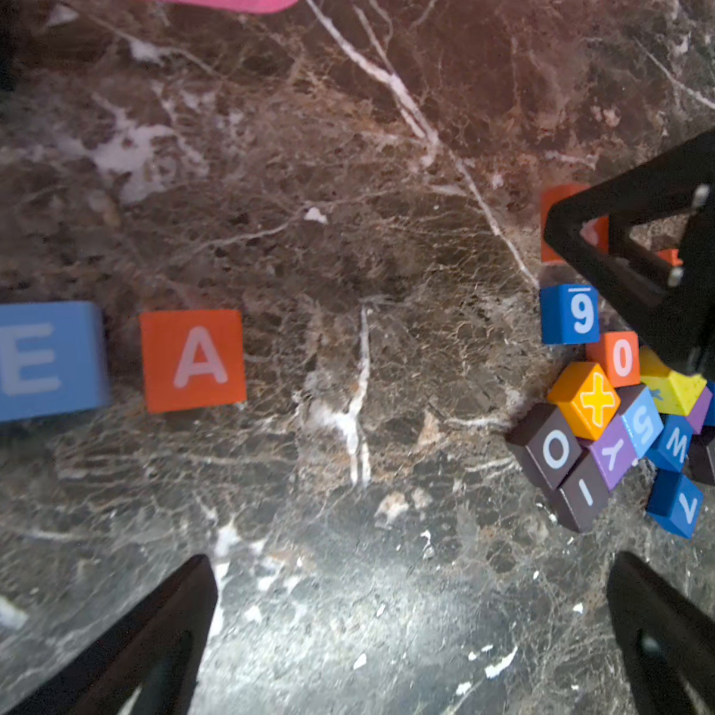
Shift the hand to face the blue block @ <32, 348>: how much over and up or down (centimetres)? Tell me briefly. 10.6 cm left and 3.7 cm up, roughly.
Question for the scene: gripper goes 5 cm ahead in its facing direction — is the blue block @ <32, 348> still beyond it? no
